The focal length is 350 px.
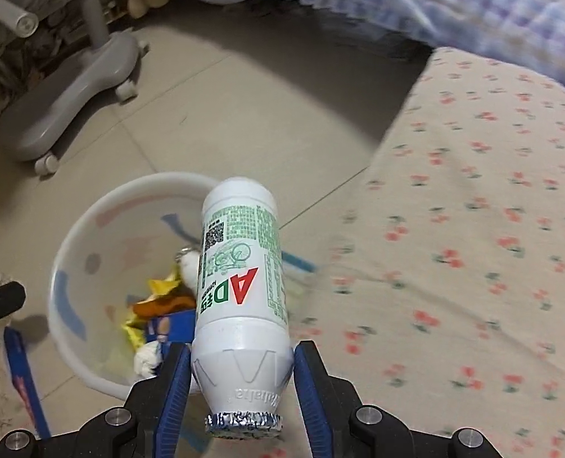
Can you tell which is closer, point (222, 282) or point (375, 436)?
point (375, 436)

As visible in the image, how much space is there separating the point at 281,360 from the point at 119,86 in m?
1.02

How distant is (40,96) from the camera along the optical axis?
0.87 meters

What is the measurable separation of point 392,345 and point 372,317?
2.0 centimetres

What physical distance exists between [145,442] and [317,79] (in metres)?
0.87

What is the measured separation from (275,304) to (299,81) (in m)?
0.81

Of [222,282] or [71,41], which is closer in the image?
[222,282]

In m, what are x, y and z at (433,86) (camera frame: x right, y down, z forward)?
(0.150, -0.142, 0.297)

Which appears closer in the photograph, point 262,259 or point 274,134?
point 262,259

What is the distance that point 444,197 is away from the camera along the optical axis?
0.744 ft

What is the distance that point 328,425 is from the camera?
0.234 ft

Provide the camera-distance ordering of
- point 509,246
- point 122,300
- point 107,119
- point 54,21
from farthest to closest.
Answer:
point 54,21
point 107,119
point 122,300
point 509,246

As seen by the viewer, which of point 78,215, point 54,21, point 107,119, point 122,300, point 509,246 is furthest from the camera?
point 54,21

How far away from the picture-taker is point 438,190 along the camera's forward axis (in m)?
0.23

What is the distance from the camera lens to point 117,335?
313mm

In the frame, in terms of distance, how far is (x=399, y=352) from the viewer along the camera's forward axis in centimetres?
17.7

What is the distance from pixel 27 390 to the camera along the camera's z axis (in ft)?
1.52

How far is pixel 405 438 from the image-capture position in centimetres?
6.4

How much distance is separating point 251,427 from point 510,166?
258 millimetres

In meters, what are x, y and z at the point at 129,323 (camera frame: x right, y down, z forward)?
(-0.160, 0.098, 0.330)

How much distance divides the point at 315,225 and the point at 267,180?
13.9cm

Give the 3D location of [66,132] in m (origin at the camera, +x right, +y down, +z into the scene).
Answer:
(-0.656, -0.319, 0.896)

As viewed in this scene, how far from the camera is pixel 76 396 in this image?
484mm
